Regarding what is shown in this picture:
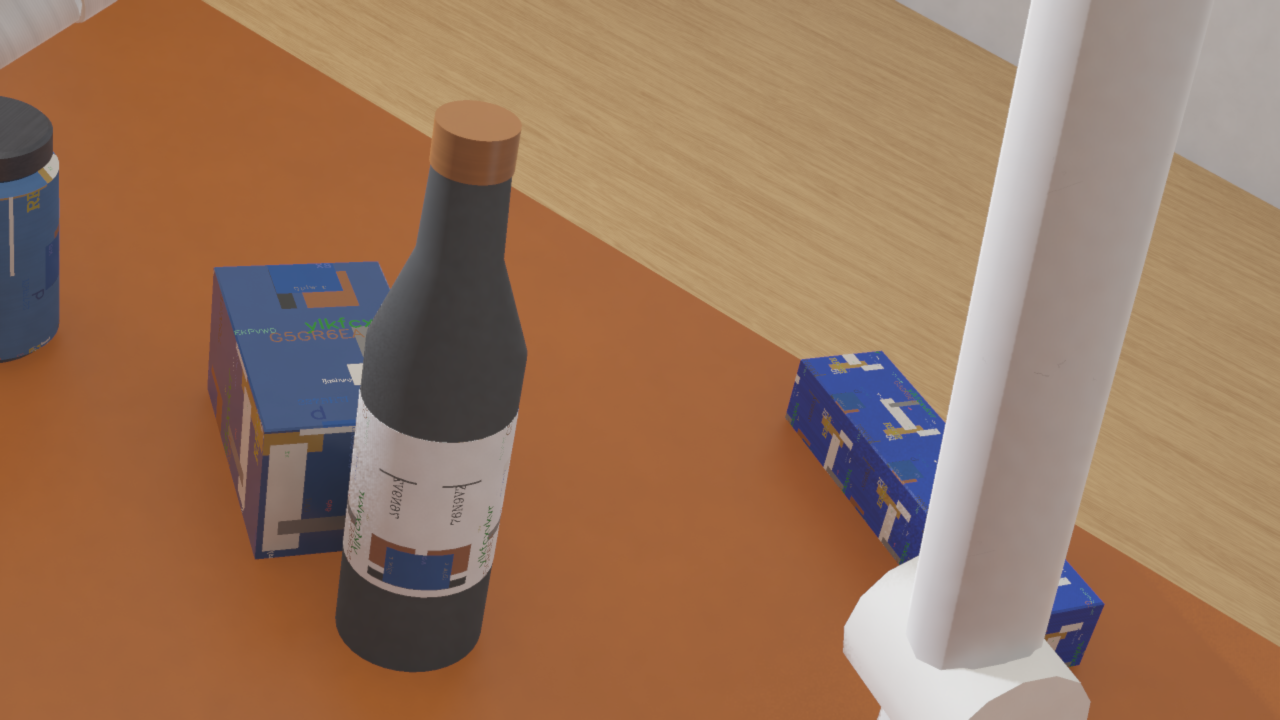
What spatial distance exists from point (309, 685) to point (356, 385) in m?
0.13

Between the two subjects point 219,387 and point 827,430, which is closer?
point 219,387

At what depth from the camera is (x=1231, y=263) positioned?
9.531 feet

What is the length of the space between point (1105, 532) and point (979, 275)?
180.3cm

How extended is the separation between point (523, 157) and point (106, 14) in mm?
1629

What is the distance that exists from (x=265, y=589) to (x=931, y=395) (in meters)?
1.76

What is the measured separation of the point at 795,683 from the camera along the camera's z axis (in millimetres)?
759

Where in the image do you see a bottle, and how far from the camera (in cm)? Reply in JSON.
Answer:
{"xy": [437, 412], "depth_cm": 65.5}

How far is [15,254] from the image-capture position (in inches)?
31.92

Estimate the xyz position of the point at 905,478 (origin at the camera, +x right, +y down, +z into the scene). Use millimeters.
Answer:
(121, 54, 830)

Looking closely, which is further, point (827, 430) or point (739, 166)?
point (739, 166)

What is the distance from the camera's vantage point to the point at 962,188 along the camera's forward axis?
296.0 centimetres

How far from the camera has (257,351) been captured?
0.77 m

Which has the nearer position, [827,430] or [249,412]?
[249,412]

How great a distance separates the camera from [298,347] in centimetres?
77.8

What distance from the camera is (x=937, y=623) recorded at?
578mm

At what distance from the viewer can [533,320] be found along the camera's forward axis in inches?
37.59

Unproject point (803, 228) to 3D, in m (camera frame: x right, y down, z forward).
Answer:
(0.247, -0.199, 2.752)
